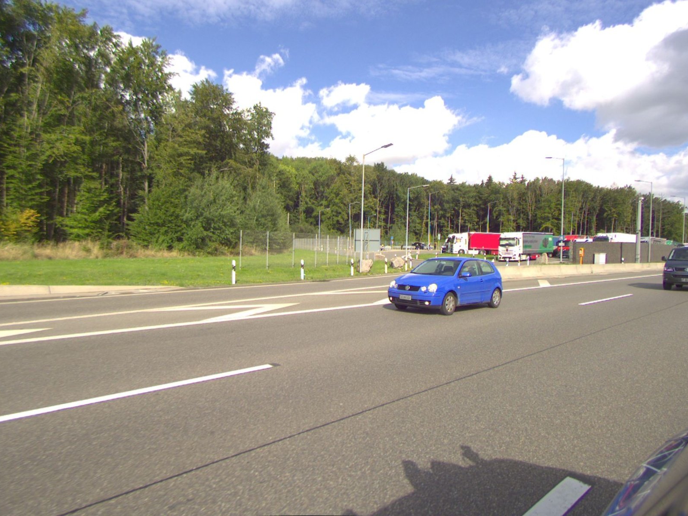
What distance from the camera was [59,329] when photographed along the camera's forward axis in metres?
7.79

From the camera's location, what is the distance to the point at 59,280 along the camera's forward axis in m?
17.0

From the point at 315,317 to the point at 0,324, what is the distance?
649 centimetres

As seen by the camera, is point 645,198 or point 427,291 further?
point 645,198

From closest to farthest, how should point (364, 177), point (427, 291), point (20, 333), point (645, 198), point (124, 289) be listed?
point (20, 333) → point (427, 291) → point (124, 289) → point (364, 177) → point (645, 198)

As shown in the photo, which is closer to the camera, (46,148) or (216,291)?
(216,291)

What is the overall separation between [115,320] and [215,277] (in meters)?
12.7

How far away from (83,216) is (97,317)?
32.0 metres

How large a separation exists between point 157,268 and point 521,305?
59.0 ft

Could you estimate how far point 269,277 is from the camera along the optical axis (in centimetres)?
2243

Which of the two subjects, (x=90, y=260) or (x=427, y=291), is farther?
(x=90, y=260)

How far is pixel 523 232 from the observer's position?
59387mm

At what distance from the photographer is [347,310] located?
36.8ft

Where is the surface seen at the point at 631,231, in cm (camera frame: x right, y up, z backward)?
(4641, 406, -7288)

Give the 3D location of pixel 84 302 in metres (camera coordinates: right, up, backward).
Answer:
(-7.57, -1.26, -11.94)

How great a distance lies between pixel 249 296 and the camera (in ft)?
47.0

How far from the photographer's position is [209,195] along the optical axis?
3817cm

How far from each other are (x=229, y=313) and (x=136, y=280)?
999 centimetres

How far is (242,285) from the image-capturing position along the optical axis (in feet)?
62.0

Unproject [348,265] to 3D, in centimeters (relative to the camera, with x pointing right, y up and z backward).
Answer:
(32, -64, -3552)

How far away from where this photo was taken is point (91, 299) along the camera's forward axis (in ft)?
41.5

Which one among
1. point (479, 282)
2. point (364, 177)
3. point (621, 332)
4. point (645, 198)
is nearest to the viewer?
point (621, 332)

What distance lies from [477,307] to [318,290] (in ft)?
22.5
